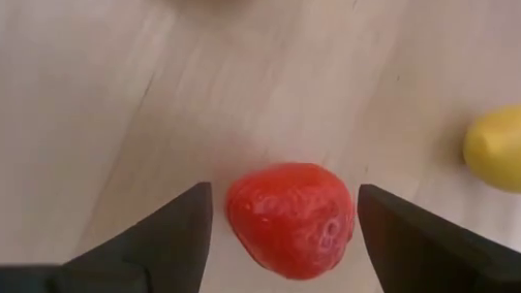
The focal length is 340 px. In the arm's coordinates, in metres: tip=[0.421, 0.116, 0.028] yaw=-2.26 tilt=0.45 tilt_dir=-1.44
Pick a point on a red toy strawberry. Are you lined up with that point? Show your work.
Red toy strawberry: pixel (292, 221)
Spot straight below the gripper: (284, 204)
Error right in the image ≈ 0.002 m
Error up in the image ≈ -0.005 m
Image right, in the arm's axes = (cos(yaw), sin(yaw)) = (cos(-2.26), sin(-2.26)) = (-0.636, -0.772)
Image up, in the arm's axes = (-sin(yaw), cos(yaw)) = (0.772, -0.636)
Move = error right × image right + error up × image up = 0.002 × (-0.636, -0.772) + (-0.005) × (0.772, -0.636) = (-0.005, 0.002) m
New position = tip + move = (0.421, 0.116) + (-0.005, 0.002) = (0.416, 0.118) m
Distance to move = √((-0.005)² + 0.002²) = 0.005 m
Lined up (within 0.02 m)? 0.005 < 0.02, so yes
